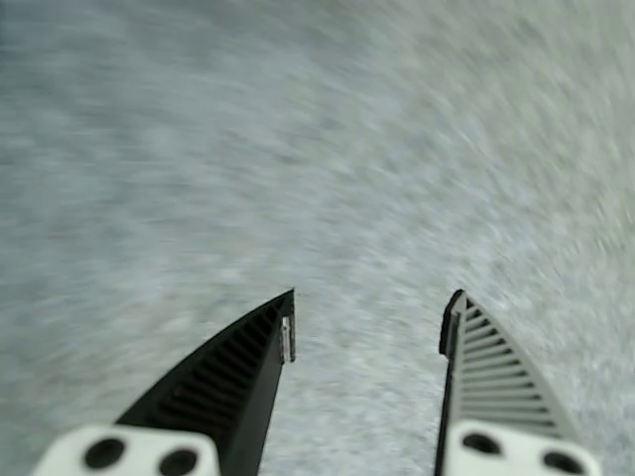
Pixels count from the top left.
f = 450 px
Operator: Distance from camera to pixel column 360, row 121: does it exceed 300 millimeters? Yes or no?
Robot: no
Operator: How far is pixel column 25, row 451 away from pixel column 272, row 457? I need it in millimetres. Tell me briefly.
Robot: Around 115 millimeters, point to point.
Operator: what is distance of pixel column 536, row 328 to the camera
I need it in millimetres. Tell me briefly.
Robot: Depth: 220 millimeters.
Operator: camera to pixel column 25, row 451 distance pls
I need it in millimetres. Tell me briefly.
Robot: 209 millimeters.
